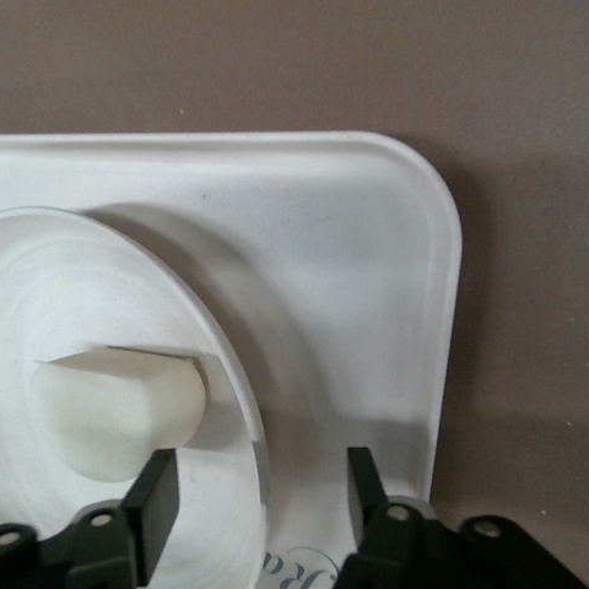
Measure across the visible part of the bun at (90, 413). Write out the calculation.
True size ≈ 6.4 cm
Edge pixels: (30, 407), (199, 424)
Size in pixels = √((199 - 30)² + (424 - 407)²) = 170 px
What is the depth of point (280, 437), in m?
0.187
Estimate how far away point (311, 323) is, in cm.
17.1
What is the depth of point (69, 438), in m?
0.172
